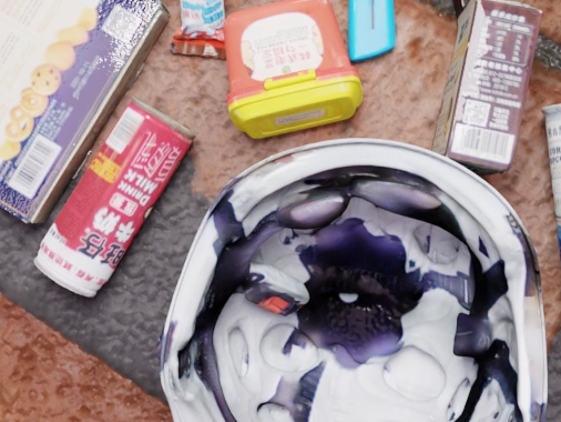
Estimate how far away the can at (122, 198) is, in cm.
71.0
